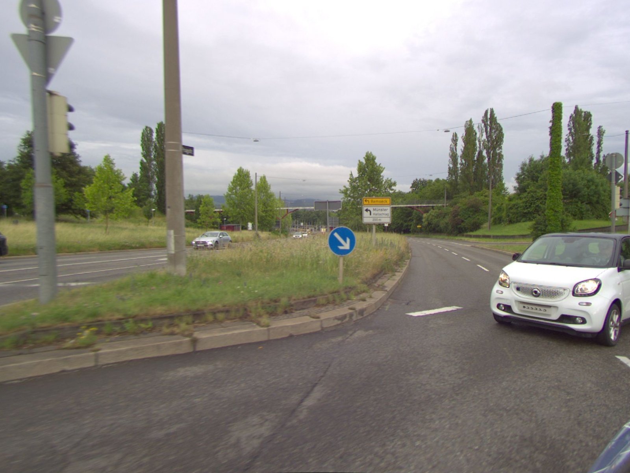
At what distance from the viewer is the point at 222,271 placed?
976 cm

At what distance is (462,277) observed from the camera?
12.7m

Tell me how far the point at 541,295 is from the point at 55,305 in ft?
21.6

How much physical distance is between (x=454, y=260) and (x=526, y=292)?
1489cm

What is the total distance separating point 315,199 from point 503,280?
2097 centimetres

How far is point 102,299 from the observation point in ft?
17.8

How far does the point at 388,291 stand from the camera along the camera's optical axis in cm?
867

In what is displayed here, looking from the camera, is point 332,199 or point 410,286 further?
point 332,199

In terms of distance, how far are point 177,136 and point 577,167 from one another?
62.8 metres

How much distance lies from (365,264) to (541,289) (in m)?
4.52

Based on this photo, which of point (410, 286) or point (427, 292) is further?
point (410, 286)

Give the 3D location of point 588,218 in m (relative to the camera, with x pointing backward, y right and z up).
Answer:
(-48.64, 34.61, 2.19)

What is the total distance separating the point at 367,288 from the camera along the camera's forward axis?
27.9 feet

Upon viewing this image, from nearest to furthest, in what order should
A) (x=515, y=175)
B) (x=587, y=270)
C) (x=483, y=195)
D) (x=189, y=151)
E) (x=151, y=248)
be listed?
(x=587, y=270)
(x=189, y=151)
(x=151, y=248)
(x=515, y=175)
(x=483, y=195)

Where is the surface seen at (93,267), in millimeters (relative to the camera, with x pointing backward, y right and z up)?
(-13878, -7747, -1062)

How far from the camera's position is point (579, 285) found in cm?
605

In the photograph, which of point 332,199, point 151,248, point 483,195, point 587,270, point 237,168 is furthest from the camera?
point 483,195

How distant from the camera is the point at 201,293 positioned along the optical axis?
6.12 meters

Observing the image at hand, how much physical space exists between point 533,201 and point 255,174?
138ft

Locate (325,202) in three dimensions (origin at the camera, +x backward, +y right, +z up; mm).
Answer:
(-26904, 701, 2283)

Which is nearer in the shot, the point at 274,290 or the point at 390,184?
the point at 274,290

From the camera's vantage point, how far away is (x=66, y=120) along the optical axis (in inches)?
231

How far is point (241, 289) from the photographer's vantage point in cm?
679
